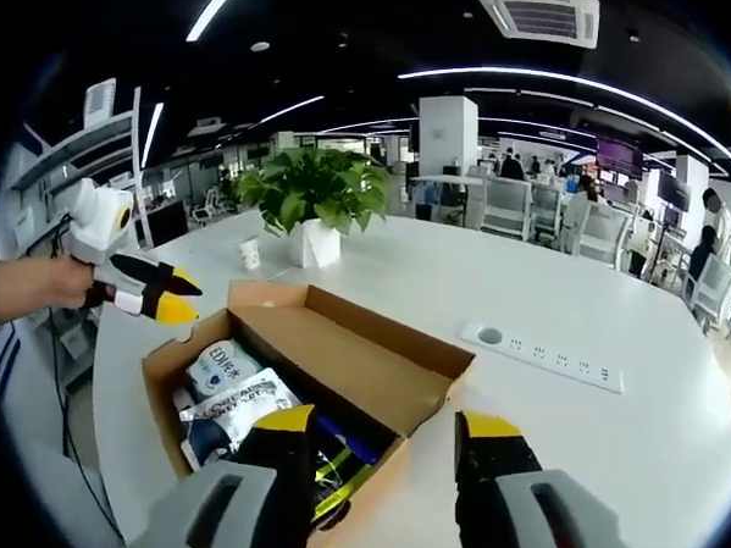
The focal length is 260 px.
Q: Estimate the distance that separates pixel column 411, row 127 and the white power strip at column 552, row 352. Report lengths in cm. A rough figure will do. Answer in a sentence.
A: Going straight from pixel column 411, row 127 to the white power strip at column 552, row 352 covers 582 centimetres.
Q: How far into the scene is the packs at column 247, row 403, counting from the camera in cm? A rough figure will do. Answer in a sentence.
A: The distance between the camera and the packs at column 247, row 403 comes out to 20 centimetres.
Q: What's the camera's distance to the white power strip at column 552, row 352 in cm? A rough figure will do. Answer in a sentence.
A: Seen from the camera, the white power strip at column 552, row 352 lies at a depth of 31 centimetres.
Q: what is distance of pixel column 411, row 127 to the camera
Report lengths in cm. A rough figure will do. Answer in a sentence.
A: The range from the camera to pixel column 411, row 127 is 499 centimetres.
